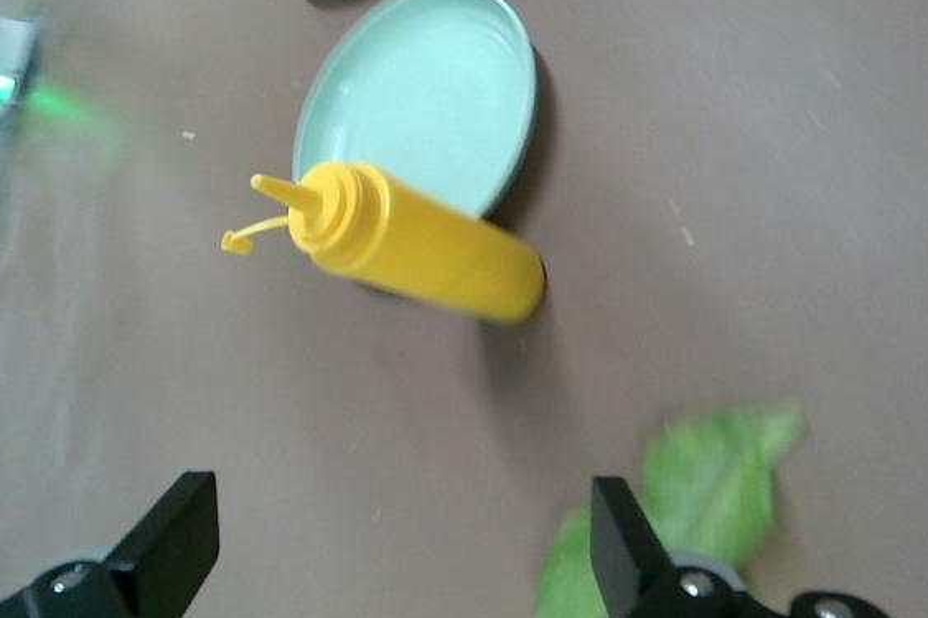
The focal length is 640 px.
How far forward must the end effector still travel before its fingertips draw even with the yellow mustard bottle? Use m. Return JSON.

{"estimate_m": 0.093}

Is the mint green plate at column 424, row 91 still farther away than 0.4 m along the line the tool tip is pointing? Return JSON.

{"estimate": false}

left/right distance from the fingertips to the yellow mustard bottle
Use m. Return JSON. Positive means right.

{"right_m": -0.020}

